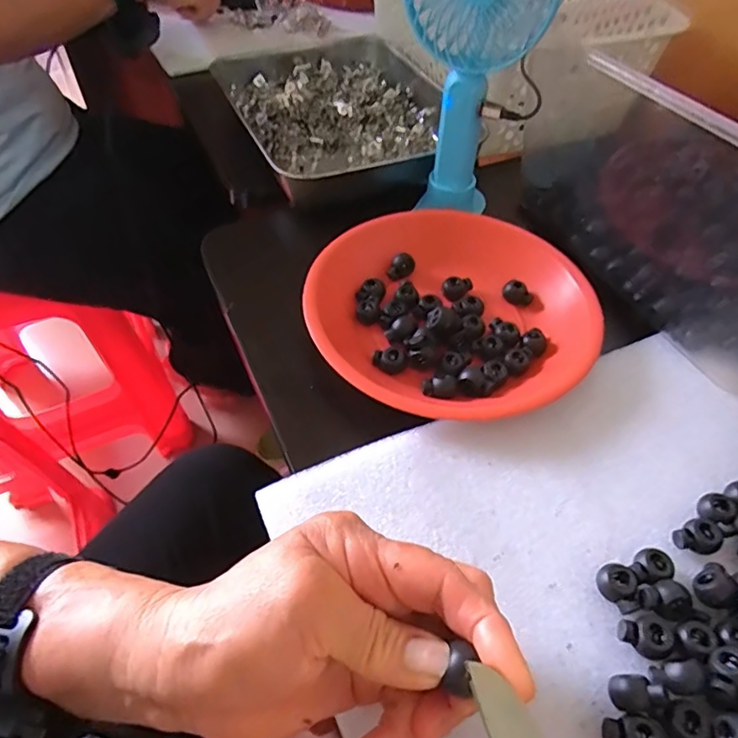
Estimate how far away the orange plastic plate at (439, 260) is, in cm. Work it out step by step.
Opposite edges: (303, 318), (604, 318)
Actual span ≈ 21.1 cm
Span in the image = 604 - 303 = 301 px
Focal length ≈ 560 px
Depth = focal length · actual span / span in the image = 560 · 21.1 / 301 = 39.3 cm
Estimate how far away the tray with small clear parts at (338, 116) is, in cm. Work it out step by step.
Opposite edges: (243, 123), (440, 91)
Actual span ≈ 20.6 cm
Span in the image = √((440 - 243)² + (123 - 91)²) = 200 px
Depth = focal length · actual span / span in the image = 560 · 20.6 / 200 = 57.7 cm
